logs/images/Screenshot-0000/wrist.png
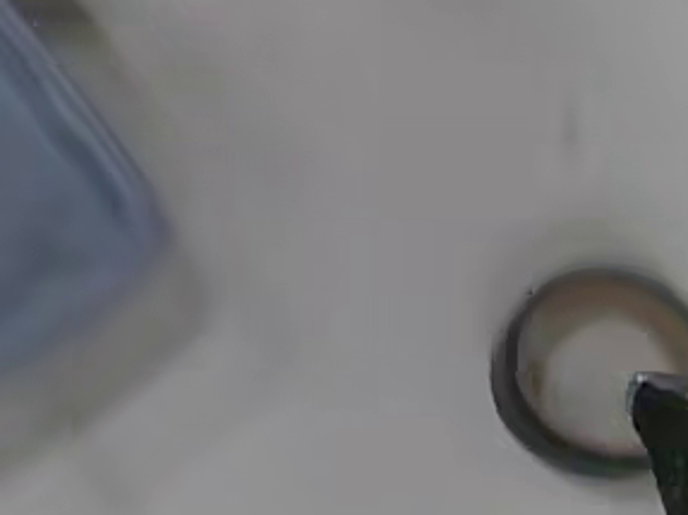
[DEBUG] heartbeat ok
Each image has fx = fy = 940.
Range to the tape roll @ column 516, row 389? 204 mm.
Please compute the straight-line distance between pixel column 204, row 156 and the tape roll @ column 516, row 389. Somewhere around 87 mm.
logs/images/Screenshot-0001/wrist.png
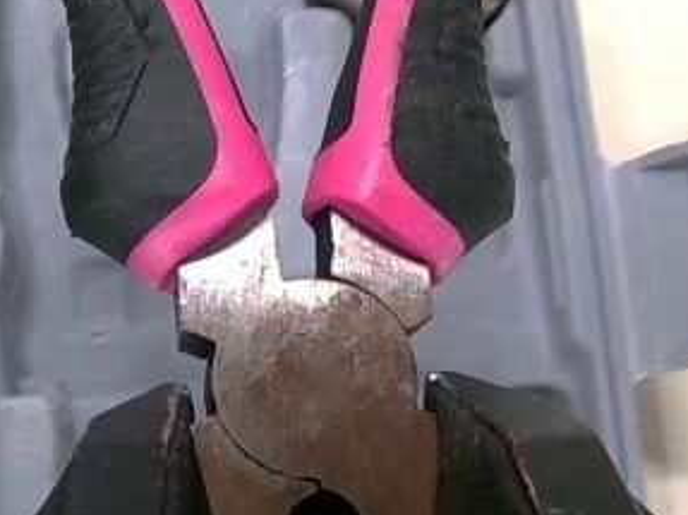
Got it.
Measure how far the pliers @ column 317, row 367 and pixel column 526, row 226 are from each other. About 104 mm.
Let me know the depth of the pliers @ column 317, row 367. I'd say 90 mm.
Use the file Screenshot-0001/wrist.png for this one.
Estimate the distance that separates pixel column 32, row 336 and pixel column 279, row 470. Looks like 95 mm.
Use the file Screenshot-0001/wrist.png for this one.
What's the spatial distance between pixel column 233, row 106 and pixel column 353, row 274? I'd say 21 mm.
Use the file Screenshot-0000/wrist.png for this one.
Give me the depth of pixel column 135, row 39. Roughly 229 mm.
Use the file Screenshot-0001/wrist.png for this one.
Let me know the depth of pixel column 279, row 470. 87 mm or so.
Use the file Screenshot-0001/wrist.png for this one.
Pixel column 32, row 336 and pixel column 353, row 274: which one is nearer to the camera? Should be pixel column 353, row 274.
